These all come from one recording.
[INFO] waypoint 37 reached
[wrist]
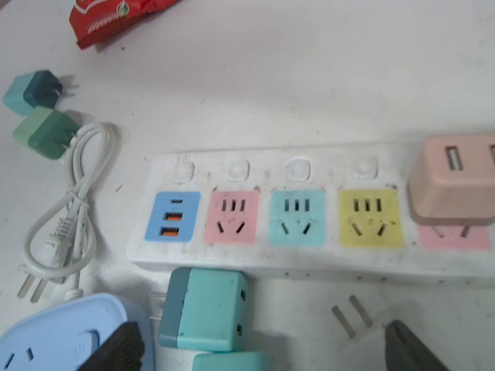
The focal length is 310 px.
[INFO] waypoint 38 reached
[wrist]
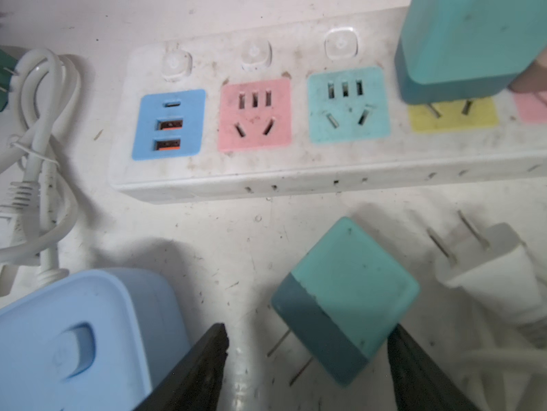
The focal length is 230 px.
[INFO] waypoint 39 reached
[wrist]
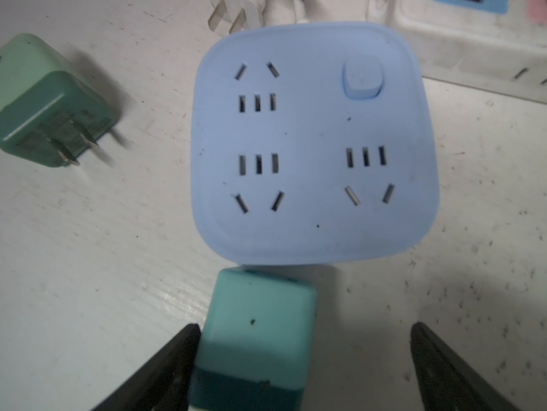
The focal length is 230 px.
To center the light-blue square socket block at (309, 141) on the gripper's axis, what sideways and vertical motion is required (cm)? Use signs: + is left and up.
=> (-0.2, 6.6)
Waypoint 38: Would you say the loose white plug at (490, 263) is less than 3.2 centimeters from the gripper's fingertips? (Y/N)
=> N
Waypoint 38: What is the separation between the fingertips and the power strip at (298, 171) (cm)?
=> 6.3
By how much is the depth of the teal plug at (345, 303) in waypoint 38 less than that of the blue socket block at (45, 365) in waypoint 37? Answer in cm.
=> 10.2
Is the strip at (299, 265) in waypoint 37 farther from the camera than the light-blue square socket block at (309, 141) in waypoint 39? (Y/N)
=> Y
